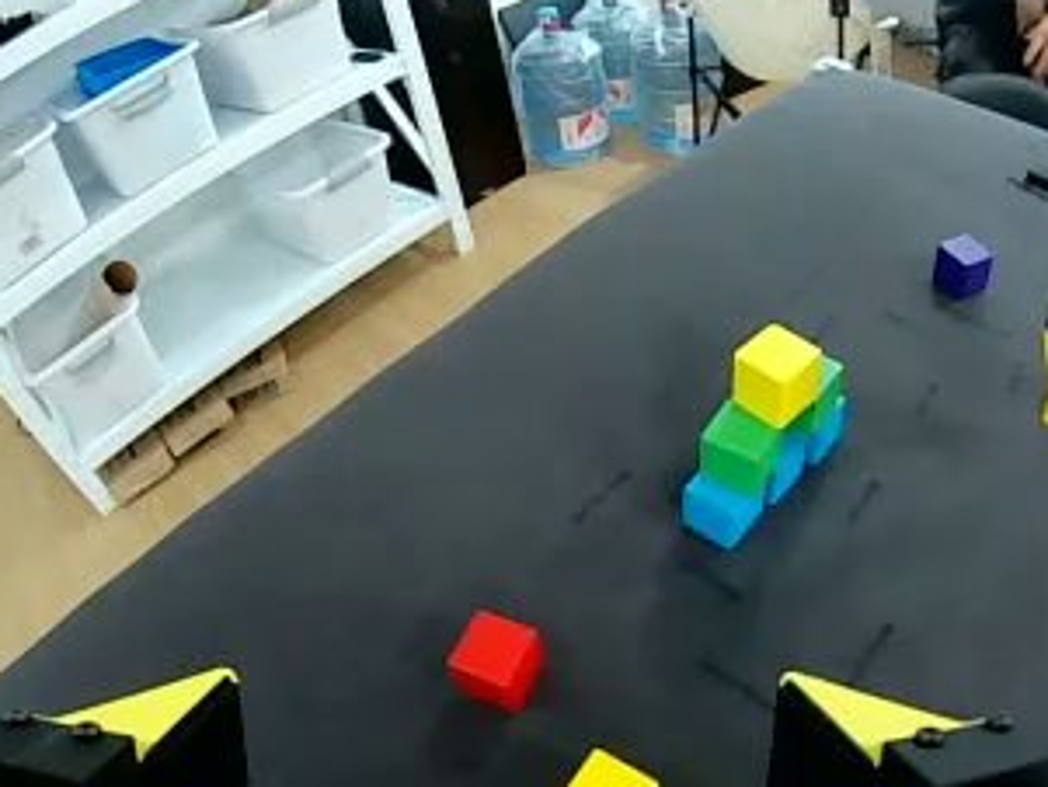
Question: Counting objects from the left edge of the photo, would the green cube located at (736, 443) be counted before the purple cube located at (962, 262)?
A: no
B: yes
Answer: B

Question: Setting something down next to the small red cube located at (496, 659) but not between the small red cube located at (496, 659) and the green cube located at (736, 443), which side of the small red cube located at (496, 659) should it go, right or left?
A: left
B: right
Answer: A

